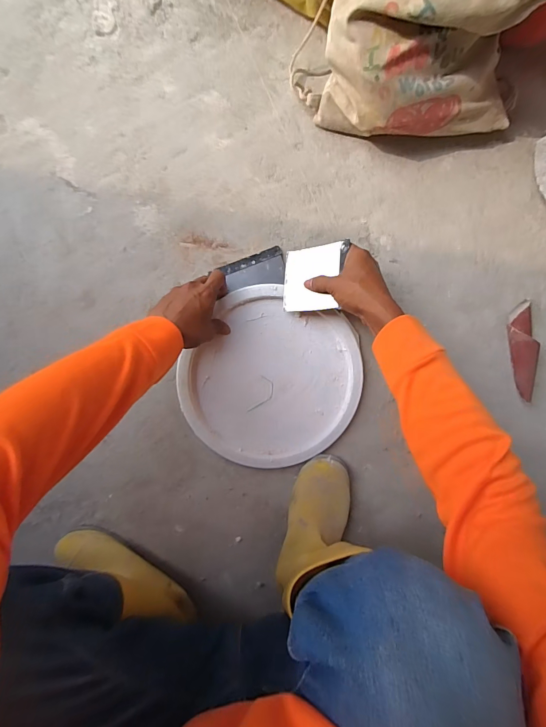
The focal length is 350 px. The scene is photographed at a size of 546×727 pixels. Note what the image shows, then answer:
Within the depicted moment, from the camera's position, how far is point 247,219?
55.8cm

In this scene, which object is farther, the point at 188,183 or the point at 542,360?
the point at 542,360

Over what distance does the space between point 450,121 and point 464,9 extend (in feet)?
0.481

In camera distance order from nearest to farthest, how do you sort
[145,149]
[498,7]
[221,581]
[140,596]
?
[498,7] < [140,596] < [145,149] < [221,581]

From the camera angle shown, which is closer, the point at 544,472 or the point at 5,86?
the point at 5,86

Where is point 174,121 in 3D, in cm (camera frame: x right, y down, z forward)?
(-14.9, -36.9, 53.5)

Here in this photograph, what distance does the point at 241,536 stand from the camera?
2.026ft

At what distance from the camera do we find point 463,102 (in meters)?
0.507

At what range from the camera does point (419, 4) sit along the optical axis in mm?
400

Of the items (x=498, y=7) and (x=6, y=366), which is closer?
(x=498, y=7)

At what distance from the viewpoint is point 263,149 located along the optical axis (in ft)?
1.804

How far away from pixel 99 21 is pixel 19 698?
0.765 metres

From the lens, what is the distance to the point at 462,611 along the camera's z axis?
0.724 feet

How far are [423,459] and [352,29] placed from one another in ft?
1.733

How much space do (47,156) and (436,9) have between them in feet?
1.773

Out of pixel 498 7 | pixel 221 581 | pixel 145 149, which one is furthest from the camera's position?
pixel 221 581

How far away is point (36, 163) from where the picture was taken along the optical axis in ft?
1.703

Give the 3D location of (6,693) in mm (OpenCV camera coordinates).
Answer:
(-154, 190, 203)

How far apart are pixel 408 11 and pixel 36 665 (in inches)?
27.45

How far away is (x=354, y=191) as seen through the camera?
1.889ft

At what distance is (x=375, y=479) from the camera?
0.632 metres

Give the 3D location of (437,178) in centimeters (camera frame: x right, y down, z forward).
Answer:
(27.3, -30.8, 58.4)

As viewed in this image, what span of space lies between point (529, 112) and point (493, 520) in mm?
653
